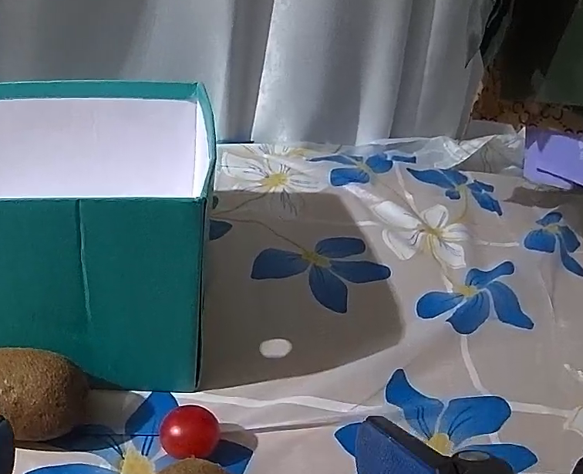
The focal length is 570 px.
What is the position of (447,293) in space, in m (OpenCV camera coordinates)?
(0.114, 0.039, 0.405)

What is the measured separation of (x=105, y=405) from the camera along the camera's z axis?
27.1 centimetres

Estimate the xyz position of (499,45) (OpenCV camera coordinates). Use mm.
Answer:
(158, -142, 393)

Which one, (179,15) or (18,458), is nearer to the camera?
(18,458)

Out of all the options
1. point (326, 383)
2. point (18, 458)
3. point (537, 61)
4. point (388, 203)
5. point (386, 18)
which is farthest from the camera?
point (386, 18)

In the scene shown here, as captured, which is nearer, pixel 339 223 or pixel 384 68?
pixel 339 223

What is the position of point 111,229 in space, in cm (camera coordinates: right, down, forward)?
(-7.6, -0.4, 23.5)

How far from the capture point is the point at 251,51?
0.58 m

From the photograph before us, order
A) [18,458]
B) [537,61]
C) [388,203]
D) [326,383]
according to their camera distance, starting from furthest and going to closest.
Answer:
[388,203] > [537,61] > [326,383] > [18,458]

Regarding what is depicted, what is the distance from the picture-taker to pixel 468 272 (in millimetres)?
432

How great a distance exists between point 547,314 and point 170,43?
0.43 metres

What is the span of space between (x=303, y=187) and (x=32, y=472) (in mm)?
357

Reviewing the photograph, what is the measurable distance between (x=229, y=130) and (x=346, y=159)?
130 mm

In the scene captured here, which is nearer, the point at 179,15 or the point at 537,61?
the point at 537,61

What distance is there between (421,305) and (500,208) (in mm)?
223

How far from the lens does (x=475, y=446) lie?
0.916ft

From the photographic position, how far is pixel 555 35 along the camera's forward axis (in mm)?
394

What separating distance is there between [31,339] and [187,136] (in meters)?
0.22

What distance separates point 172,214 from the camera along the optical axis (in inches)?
9.35

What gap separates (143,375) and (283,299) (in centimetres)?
12.2

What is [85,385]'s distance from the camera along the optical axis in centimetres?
25.1

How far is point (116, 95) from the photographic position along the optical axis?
404mm

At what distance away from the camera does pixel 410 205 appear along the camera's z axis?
1.746 feet
